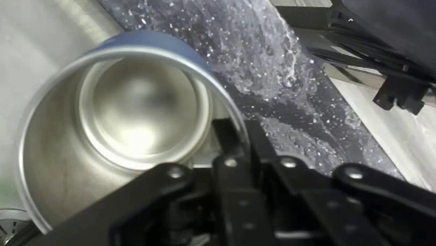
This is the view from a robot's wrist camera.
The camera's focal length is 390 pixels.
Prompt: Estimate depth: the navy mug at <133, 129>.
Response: 234 mm

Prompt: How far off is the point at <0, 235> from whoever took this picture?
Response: 405 mm

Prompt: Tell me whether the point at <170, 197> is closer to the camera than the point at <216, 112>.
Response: Yep

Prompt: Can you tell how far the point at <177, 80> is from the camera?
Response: 234 mm

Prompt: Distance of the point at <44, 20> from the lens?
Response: 352 mm

